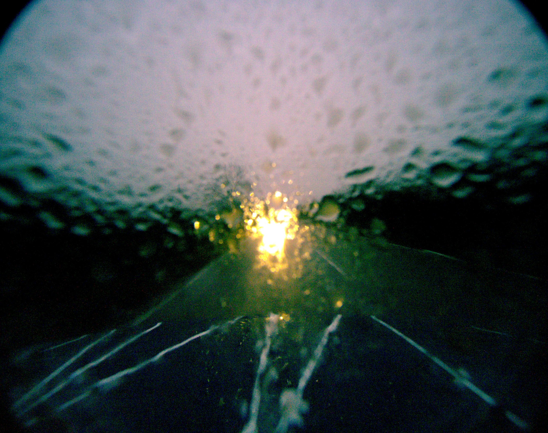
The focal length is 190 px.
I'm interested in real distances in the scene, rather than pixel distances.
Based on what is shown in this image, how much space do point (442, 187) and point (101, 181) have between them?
1772 centimetres

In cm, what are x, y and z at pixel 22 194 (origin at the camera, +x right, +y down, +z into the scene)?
(-713, -68, 544)

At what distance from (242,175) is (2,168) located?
3447 cm

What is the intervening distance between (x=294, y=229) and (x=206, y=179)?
2101 centimetres

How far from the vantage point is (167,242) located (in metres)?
9.81

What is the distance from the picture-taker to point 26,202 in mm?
4869

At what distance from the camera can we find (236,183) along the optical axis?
36.9m

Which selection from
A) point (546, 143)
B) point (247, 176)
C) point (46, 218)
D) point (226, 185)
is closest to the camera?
point (46, 218)

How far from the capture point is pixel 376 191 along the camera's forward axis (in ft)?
73.6

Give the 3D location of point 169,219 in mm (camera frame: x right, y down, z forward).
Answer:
(-5754, 70, 10452)

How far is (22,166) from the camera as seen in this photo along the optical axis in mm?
5620

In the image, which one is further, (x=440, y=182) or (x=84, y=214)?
(x=440, y=182)

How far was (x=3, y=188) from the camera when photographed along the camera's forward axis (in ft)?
15.1

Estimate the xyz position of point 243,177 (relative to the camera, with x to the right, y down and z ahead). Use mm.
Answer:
(-6529, -8459, 39684)

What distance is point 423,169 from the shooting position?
48.8ft

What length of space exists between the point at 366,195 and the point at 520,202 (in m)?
15.2

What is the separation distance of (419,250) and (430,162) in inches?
362

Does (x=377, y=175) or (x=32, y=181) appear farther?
(x=377, y=175)

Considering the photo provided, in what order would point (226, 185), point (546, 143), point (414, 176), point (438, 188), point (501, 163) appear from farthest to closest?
1. point (226, 185)
2. point (414, 176)
3. point (438, 188)
4. point (501, 163)
5. point (546, 143)

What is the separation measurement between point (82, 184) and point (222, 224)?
16.2 meters

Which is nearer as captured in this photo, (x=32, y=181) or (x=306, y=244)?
(x=32, y=181)

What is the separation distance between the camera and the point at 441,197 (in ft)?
41.1

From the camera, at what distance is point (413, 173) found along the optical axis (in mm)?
15669
